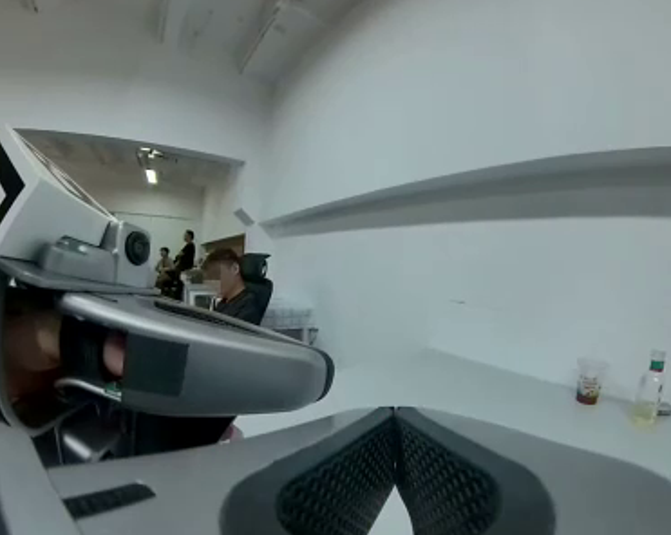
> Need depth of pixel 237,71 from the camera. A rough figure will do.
Roughly 2.6 m
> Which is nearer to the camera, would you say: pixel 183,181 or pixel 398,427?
Pixel 398,427
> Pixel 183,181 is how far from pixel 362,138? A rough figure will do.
Roughly 5.8 m
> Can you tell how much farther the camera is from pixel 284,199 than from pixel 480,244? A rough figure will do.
Roughly 1.3 m
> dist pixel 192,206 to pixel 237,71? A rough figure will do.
Roughly 4.2 m
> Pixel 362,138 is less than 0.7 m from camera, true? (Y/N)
N
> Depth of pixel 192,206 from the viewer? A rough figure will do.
Roughly 6.1 m
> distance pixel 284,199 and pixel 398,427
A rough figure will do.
Roughly 2.3 m
